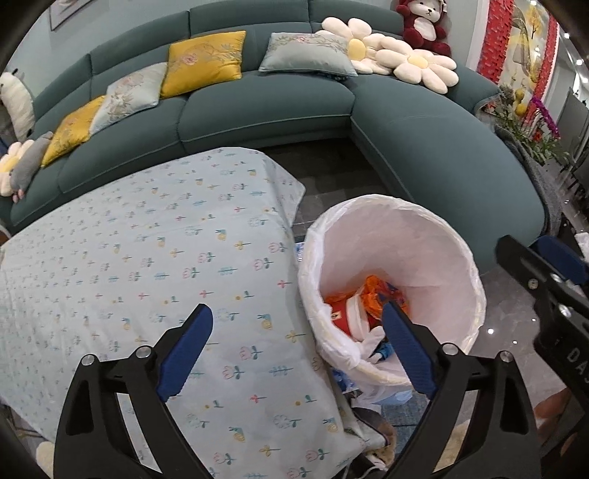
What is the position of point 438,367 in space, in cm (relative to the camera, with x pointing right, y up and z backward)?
(5.2, -4.6, -6.0)

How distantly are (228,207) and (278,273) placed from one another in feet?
0.449

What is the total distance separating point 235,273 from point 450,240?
0.304 meters

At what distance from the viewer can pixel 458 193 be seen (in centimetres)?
43.6

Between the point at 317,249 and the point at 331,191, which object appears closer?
the point at 317,249

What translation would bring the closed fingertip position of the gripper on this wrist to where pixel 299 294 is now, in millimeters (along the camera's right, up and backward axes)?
(4, -28, -120)

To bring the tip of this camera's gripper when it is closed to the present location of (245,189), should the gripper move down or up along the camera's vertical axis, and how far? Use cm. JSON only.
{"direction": "up", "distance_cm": 11.4}

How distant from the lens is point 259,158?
40.4 centimetres

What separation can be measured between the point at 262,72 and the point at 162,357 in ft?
3.616

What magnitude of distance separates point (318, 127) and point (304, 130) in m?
0.061

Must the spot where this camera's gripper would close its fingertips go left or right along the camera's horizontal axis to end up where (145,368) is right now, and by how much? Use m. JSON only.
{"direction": "left", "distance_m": 0.053}

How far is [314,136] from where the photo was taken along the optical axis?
2.904 feet

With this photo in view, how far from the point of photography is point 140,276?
264 mm

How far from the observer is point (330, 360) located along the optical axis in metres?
0.209

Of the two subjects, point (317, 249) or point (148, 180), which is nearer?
point (317, 249)

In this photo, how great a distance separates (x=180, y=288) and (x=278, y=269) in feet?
0.421

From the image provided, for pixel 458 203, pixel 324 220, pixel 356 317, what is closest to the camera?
pixel 324 220

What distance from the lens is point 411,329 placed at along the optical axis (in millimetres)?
82

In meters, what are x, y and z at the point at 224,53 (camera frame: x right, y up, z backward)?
(-0.329, 0.865, -0.754)

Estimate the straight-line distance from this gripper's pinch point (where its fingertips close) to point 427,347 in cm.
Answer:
8.0

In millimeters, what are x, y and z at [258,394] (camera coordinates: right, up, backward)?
(-37, -157, -190)

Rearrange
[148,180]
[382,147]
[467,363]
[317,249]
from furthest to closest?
[382,147], [148,180], [317,249], [467,363]

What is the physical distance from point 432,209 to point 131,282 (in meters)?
0.626

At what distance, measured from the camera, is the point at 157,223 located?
31.7 cm

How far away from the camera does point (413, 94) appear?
29.34 inches

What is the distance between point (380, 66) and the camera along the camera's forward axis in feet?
3.058

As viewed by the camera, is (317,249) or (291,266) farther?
(291,266)
